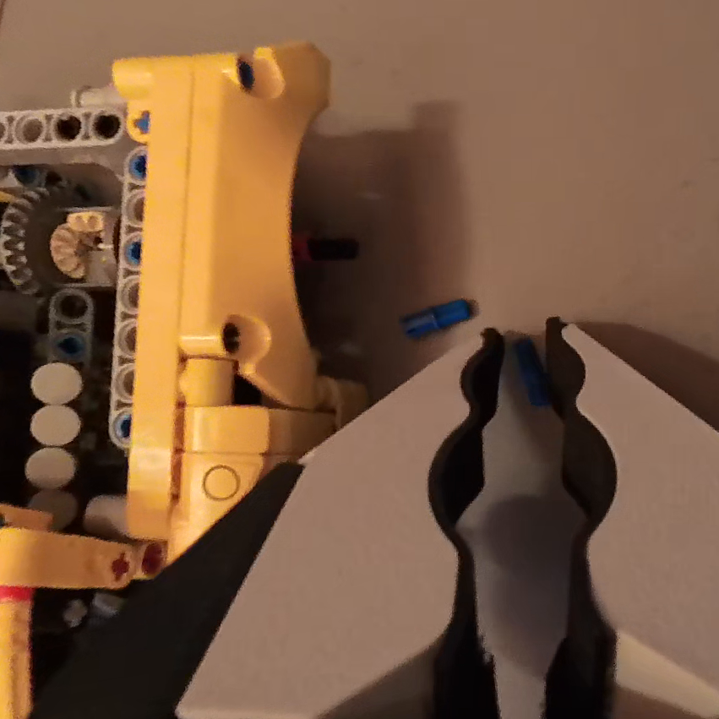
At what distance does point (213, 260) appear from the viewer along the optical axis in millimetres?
129

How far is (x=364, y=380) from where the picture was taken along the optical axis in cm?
16.7

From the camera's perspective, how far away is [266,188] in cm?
13.3

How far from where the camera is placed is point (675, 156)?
14.4cm

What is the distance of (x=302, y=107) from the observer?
0.139 metres

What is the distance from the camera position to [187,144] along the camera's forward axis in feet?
0.440

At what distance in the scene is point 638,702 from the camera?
0.207ft

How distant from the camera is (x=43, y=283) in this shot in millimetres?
175

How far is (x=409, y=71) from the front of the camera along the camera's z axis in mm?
172
